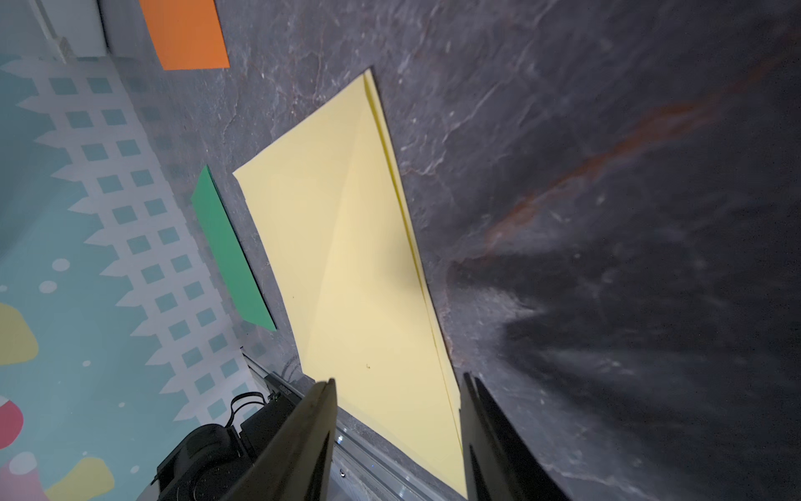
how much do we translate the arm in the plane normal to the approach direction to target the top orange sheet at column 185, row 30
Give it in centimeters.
16.1 cm left, 12.8 cm up
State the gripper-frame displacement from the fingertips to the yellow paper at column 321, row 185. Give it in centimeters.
3.9 cm left, 4.8 cm up, 8.0 cm forward
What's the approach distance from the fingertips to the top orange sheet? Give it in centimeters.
19.3 cm
